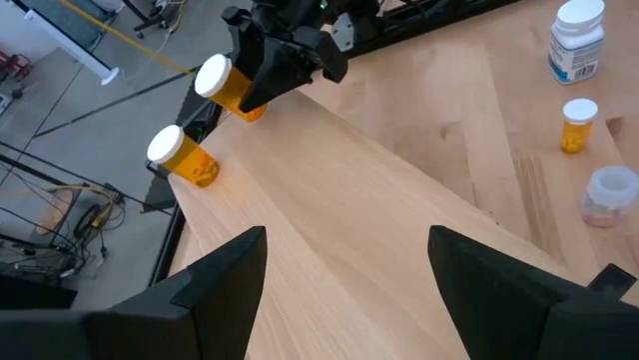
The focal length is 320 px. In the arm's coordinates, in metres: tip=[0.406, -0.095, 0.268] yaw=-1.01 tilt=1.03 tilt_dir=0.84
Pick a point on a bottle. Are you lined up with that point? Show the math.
Bottle: at (577, 28)
Spot straight below the gripper: (425, 319)
Gap right in the picture ≈ 0.199 m
Gap up in the picture ≈ 0.277 m
Picture right, in the arm's axes = (cos(yaw), sin(yaw)) = (cos(-1.01), sin(-1.01)) = (0.532, -0.847)
Picture up, in the arm's axes = (-sin(yaw), cos(yaw)) = (0.847, 0.532)
Move = gap right × picture right + gap up × picture up = 0.199 × (0.532, -0.847) + 0.277 × (0.847, 0.532) = (0.340, -0.021) m
Target = tip + move = (0.406, -0.095) + (0.340, -0.021) = (0.746, -0.116) m
Length of the move = √(0.340² + (-0.021)²) = 0.341 m
Lined up (within 0.02 m)? 0.341 ≥ 0.02, so no
